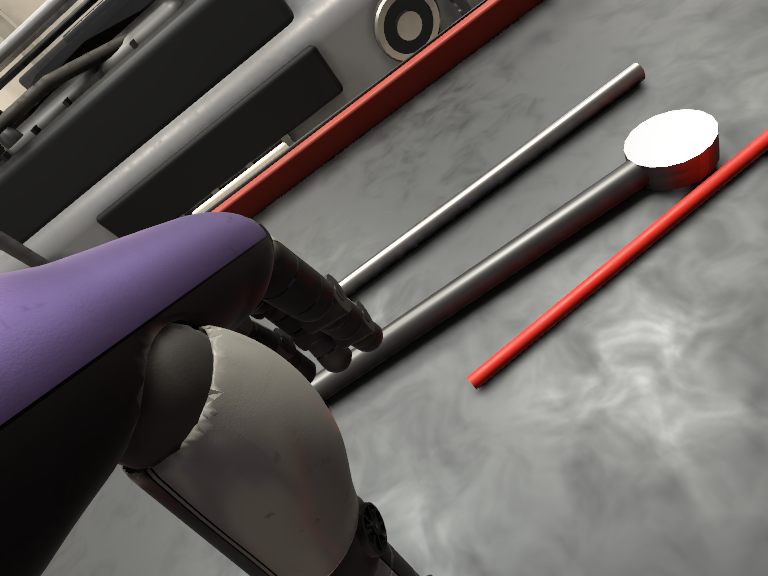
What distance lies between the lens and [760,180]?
471 millimetres

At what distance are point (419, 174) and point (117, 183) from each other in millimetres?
2096

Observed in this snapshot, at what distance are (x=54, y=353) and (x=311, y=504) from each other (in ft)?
0.26

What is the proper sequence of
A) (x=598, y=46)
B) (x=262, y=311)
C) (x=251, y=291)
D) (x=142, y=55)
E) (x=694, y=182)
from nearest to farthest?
(x=251, y=291), (x=262, y=311), (x=694, y=182), (x=598, y=46), (x=142, y=55)

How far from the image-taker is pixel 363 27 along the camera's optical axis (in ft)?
7.08

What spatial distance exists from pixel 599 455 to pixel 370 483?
235mm

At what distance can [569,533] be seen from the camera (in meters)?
0.38

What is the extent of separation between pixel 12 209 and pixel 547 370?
109.07 inches

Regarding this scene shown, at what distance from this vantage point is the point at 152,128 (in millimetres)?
2256

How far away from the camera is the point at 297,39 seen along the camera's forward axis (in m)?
2.13

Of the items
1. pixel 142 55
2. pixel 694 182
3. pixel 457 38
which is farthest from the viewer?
pixel 142 55

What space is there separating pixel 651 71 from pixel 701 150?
225 mm

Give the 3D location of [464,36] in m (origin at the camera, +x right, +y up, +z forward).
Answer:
(0.157, 0.491, 0.912)

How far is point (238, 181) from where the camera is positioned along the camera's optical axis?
2373 mm

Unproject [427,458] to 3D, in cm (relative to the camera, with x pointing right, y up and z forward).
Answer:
(4.5, -17.8, 48.7)

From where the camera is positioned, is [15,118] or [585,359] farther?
[15,118]

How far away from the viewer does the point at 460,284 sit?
555 mm

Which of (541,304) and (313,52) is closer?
(541,304)

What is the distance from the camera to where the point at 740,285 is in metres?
0.42

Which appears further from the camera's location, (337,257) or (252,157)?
(252,157)

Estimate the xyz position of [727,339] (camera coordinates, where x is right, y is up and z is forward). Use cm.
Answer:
(29.7, -4.5, 40.4)

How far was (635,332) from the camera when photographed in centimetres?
44.9

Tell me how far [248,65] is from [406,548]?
7.406 ft
